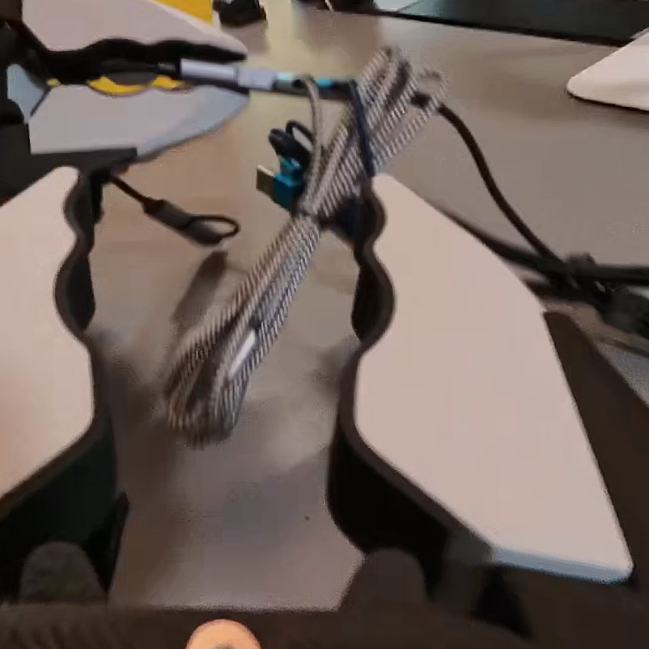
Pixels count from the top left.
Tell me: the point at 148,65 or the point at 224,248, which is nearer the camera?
Looking at the point at 148,65 and the point at 224,248, the camera sits closer to the point at 148,65.
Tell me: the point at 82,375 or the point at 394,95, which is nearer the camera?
Looking at the point at 82,375 and the point at 394,95, the camera sits closer to the point at 82,375.
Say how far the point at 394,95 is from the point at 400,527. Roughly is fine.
The point at 400,527 lies at a distance from the point at 394,95 of about 184 millimetres.
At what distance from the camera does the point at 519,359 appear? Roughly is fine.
The point at 519,359 appears at a camera distance of 91 millimetres.
